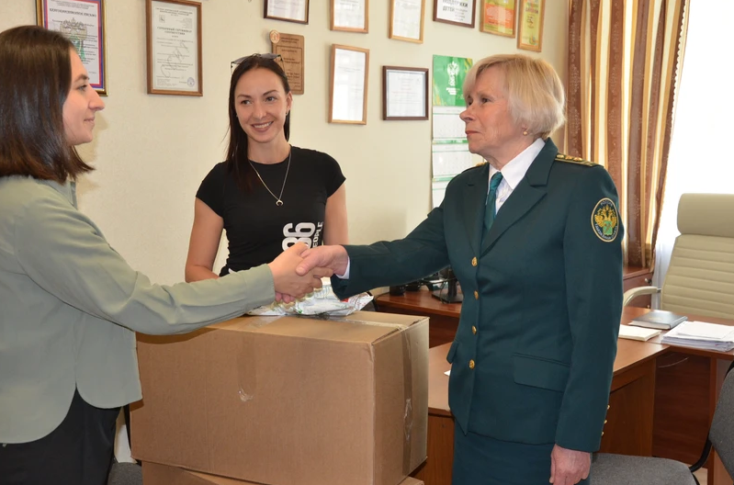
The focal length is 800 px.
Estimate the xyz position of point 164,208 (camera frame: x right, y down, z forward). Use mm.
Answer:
(-738, -122, 2910)

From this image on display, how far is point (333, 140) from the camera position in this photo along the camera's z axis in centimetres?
360

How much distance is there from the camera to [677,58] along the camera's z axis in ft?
15.2

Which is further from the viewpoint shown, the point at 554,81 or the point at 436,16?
the point at 436,16

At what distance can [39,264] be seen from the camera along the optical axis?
1342mm

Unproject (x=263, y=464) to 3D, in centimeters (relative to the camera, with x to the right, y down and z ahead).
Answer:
(-21, 44, 159)

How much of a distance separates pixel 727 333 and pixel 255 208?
1.95m

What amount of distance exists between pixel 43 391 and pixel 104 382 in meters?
0.11

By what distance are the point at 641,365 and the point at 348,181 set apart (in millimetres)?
1553

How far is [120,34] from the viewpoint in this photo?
2714mm

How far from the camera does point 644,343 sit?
305cm

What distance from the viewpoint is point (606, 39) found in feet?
16.1

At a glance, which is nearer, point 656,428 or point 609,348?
point 609,348

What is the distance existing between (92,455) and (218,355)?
0.31 meters

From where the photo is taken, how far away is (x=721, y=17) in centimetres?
454

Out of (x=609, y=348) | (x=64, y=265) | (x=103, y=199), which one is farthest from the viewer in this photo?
(x=103, y=199)

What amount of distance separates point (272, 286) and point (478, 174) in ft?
2.09

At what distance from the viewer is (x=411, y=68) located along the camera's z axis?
13.1ft

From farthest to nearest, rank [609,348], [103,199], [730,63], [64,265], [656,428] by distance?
[730,63] > [656,428] > [103,199] > [609,348] > [64,265]

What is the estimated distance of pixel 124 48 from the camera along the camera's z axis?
8.95ft

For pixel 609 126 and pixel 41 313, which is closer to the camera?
pixel 41 313

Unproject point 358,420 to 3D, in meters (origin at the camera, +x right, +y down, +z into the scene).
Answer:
(-0.02, 0.33, 1.50)

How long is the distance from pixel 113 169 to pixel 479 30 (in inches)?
96.0
